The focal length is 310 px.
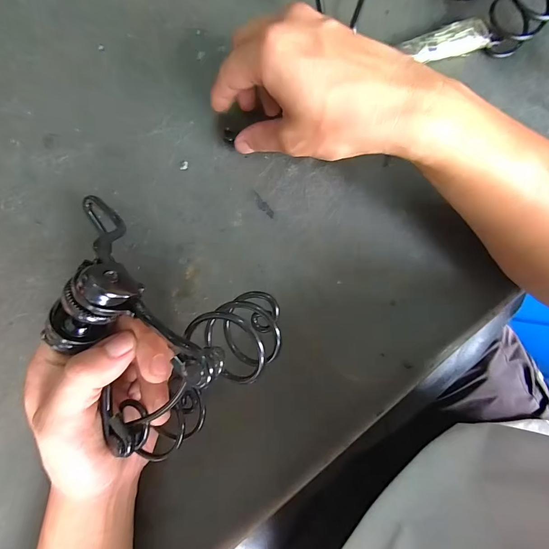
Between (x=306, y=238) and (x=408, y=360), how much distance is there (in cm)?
13.8

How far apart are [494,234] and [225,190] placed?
0.695ft

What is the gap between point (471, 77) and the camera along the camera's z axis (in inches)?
10.96

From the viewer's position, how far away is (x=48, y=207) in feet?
0.84

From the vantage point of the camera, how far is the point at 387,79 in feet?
0.57

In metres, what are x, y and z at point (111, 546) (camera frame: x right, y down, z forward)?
(-0.111, 0.185, 0.209)

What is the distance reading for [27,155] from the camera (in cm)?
25.5

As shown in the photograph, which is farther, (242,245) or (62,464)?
(242,245)

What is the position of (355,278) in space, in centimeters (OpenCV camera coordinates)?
(7.1, 0.4, 26.6)

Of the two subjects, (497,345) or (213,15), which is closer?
(213,15)

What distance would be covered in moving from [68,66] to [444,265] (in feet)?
1.20

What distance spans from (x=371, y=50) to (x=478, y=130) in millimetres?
78

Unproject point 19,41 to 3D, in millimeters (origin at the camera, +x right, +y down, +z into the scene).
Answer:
(-214, -196, 258)

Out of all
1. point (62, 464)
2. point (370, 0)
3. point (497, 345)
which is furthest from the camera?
point (497, 345)

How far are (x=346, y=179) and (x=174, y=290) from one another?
177 millimetres

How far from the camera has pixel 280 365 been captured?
0.26 m

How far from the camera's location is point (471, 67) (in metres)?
0.28

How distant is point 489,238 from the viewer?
0.763ft

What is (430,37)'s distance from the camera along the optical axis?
26.1 cm

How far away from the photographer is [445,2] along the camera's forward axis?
280 millimetres

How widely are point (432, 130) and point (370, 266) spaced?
120 mm

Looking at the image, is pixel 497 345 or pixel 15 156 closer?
pixel 15 156

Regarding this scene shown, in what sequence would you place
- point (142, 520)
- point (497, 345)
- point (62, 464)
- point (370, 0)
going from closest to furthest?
point (62, 464)
point (142, 520)
point (370, 0)
point (497, 345)
